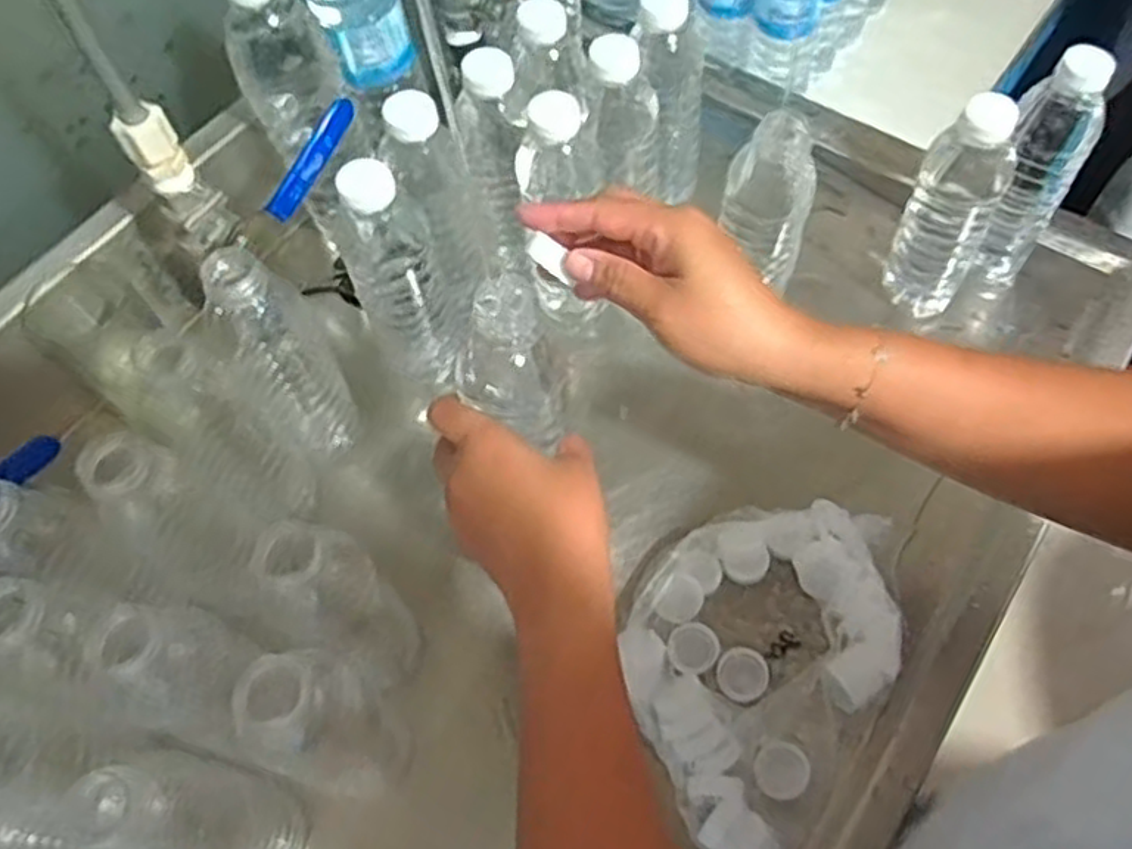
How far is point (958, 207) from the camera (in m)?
0.566
